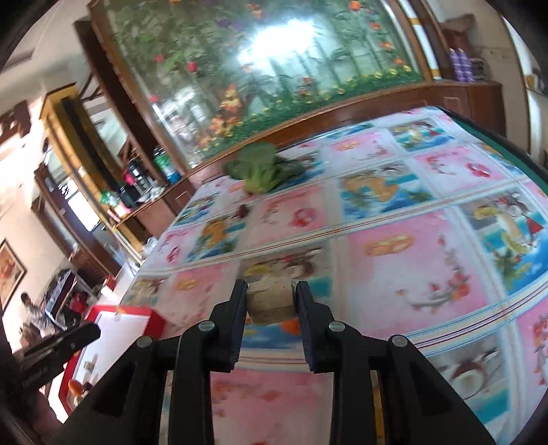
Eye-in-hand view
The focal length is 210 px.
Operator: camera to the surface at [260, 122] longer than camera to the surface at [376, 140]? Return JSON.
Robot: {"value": true}
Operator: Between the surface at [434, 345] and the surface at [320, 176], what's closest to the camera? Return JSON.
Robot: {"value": "surface at [434, 345]"}
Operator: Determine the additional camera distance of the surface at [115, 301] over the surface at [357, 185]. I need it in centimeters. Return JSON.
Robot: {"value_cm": 189.1}
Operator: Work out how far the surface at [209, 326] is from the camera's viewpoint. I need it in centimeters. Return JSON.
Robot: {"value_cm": 7.6}
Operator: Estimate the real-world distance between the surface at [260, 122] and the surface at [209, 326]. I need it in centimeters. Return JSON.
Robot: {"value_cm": 132.1}
